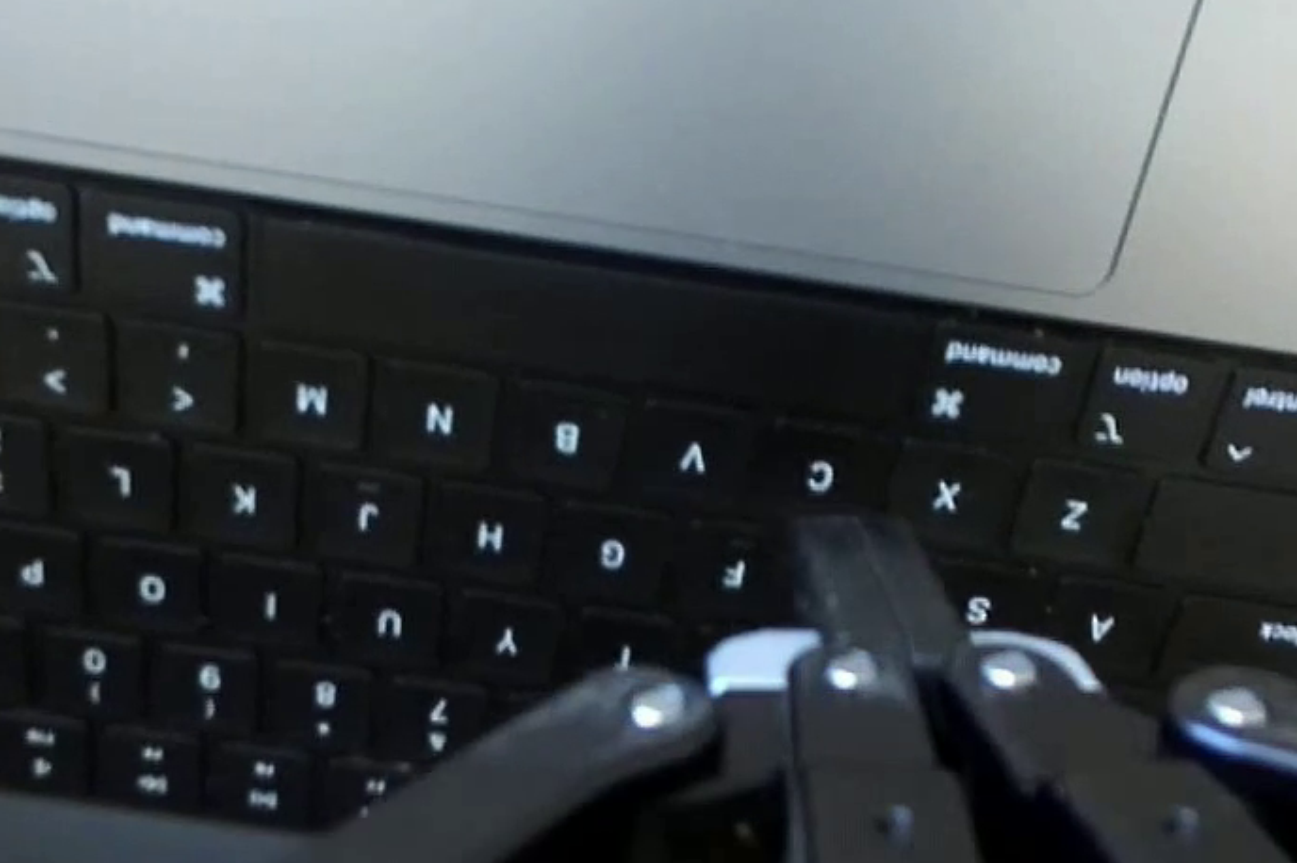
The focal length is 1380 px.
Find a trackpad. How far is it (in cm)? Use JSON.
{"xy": [585, 25], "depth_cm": 17.9}
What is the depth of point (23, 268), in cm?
19.8
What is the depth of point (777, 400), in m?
0.20
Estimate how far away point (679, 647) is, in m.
0.22
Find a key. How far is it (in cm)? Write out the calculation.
Position in the image: (366, 519)
Opposite edges: (311, 510), (417, 524)
Span in pixels = √((417 − 311)² + (524 − 510)²) = 107 px
Actual span ≈ 1.7 cm
Distance from the camera = focal length × actual span ÷ span in pixels = 1380 × 1.7 ÷ 107 = 21.9 cm
